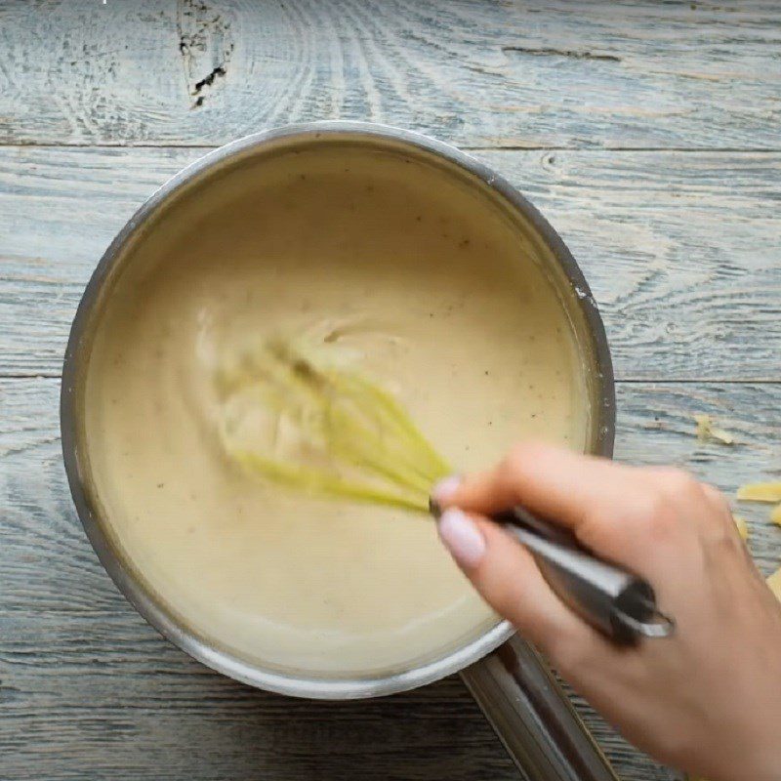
Quick one: depth of the whisk at (397,471)? (Unit: cm) Digits only. 44.9
Please report the distance between the lens and the point at (775,270). (Unit: cm) Digits only. 49.8
What's the depth to the point at (236,425)? (Unit: cm) Digits only. 45.0
How far back from the lens is the point at (116,475)? (Unit: cm) Digits only. 44.1
